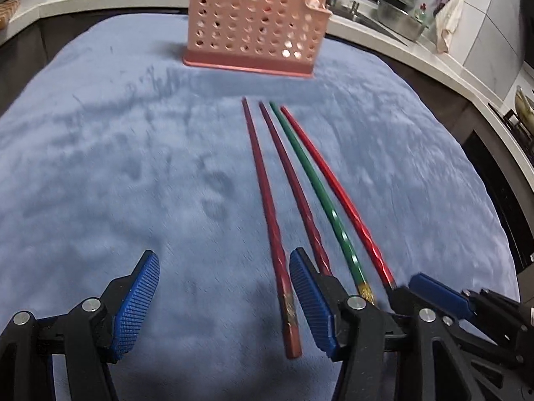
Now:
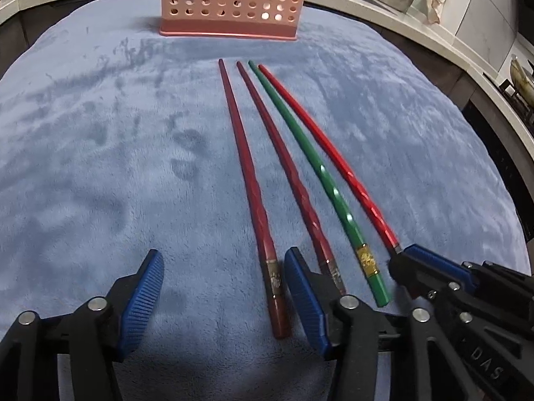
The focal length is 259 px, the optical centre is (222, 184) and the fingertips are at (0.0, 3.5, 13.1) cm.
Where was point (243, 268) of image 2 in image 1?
[264, 300]
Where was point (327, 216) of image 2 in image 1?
[336, 256]
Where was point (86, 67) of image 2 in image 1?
[114, 94]
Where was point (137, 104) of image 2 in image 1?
[168, 141]
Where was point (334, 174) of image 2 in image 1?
[343, 218]
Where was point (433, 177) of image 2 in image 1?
[431, 218]
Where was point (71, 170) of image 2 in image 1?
[107, 203]
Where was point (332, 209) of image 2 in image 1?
[340, 251]
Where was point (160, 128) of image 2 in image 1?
[191, 168]
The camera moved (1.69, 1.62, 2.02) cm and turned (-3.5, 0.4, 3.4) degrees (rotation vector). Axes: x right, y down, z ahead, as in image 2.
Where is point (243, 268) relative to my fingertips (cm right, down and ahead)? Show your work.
Same point in image 1: (264, 300)
Lens distortion: too large to triangulate
Depth by eye: about 12.4 cm
Right of the camera: about 1.0 cm
Down from the camera: about 4.2 cm
From the fingertips = (right, down, depth) - fingertips = (1.0, 4.2, 12.4) - (0.0, 3.5, 13.1) = (1.0, 0.7, -0.7) cm
Would closing now pinch that exact spot? yes
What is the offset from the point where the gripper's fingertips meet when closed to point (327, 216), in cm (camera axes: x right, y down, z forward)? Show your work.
Same point in image 1: (336, 256)
Lens distortion: too large to triangulate
Depth by eye: about 14.7 cm
Right of the camera: about 6.4 cm
Down from the camera: about 1.9 cm
From the fingertips = (right, down, depth) - fingertips = (6.4, 1.9, 14.7) - (0.0, 3.5, 13.1) = (6.4, -1.6, 1.6) cm
Would closing now pinch that exact spot? no
